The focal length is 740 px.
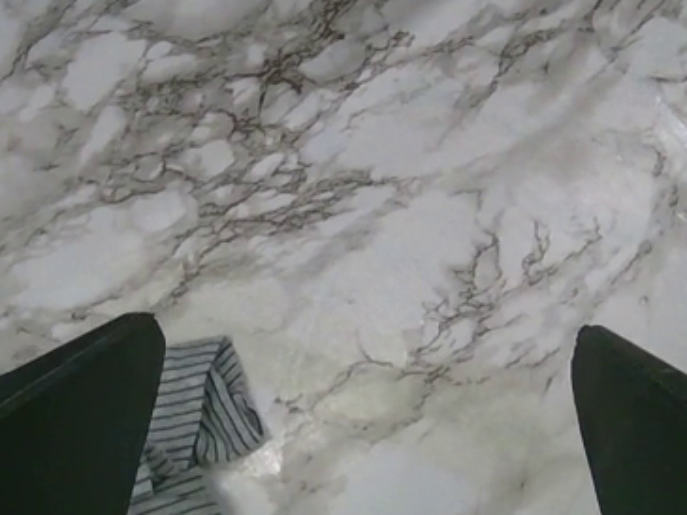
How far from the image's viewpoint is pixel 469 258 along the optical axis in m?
0.400

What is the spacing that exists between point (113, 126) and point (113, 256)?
0.265ft

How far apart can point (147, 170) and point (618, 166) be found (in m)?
0.270

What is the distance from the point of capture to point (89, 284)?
0.430 m

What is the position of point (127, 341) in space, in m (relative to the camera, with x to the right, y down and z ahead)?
(-0.038, 0.015, 0.133)

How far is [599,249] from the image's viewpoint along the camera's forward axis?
391 millimetres

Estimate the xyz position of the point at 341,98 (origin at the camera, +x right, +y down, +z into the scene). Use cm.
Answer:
(-0.1, -9.3, 43.3)

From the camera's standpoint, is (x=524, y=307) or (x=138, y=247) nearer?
(x=524, y=307)

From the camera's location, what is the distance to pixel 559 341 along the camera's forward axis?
384mm

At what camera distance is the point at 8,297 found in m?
0.436

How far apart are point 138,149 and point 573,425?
0.292m

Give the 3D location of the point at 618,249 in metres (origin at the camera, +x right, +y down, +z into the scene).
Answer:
(0.148, -0.005, 0.389)

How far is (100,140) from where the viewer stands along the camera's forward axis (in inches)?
17.72

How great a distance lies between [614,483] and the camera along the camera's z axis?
12.0cm

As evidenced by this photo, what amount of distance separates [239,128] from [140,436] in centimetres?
31.6

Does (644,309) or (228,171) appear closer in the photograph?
(644,309)

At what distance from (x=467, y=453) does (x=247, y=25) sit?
28.3cm

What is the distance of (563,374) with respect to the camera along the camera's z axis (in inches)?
14.94

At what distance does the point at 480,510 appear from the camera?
37.1 centimetres

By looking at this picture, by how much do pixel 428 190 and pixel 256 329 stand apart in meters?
0.123

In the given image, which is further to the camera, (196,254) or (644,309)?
(196,254)
